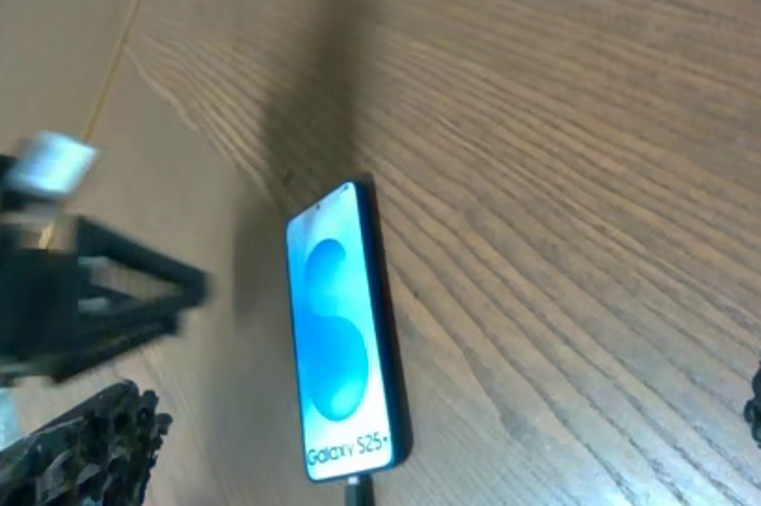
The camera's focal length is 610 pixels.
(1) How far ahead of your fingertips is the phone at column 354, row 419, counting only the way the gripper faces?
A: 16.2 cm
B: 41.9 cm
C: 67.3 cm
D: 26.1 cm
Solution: A
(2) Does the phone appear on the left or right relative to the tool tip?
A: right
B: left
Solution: B
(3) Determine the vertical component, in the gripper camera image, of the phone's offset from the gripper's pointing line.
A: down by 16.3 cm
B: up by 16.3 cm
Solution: A
